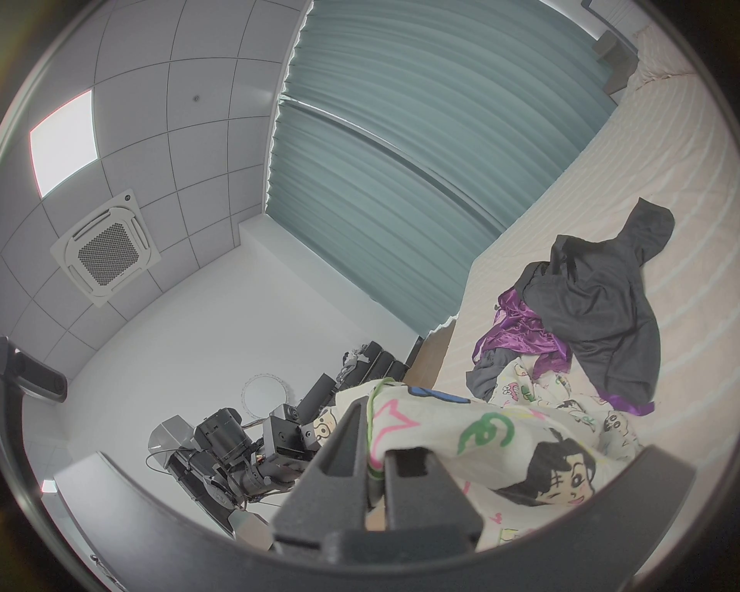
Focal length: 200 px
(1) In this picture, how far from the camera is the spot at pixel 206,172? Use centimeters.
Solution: 147.3
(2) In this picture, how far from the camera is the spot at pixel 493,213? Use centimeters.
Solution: 130.7
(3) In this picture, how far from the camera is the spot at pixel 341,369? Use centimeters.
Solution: 230.4
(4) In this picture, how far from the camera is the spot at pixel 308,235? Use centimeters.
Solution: 250.3
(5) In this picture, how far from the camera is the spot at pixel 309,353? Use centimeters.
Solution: 225.5
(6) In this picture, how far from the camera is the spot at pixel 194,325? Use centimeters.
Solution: 185.0
